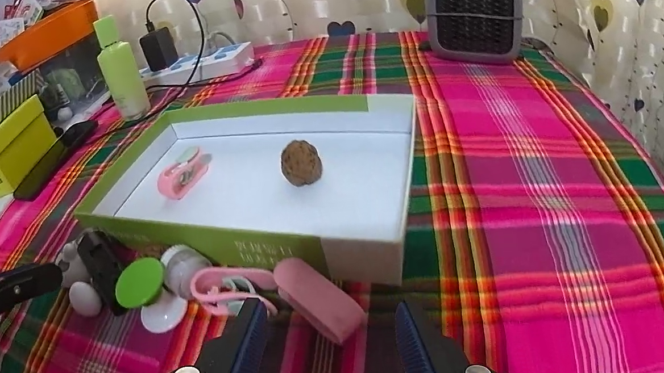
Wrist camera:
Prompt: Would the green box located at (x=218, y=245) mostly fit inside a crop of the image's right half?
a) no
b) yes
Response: a

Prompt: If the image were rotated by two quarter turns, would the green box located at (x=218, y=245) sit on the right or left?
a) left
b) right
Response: b

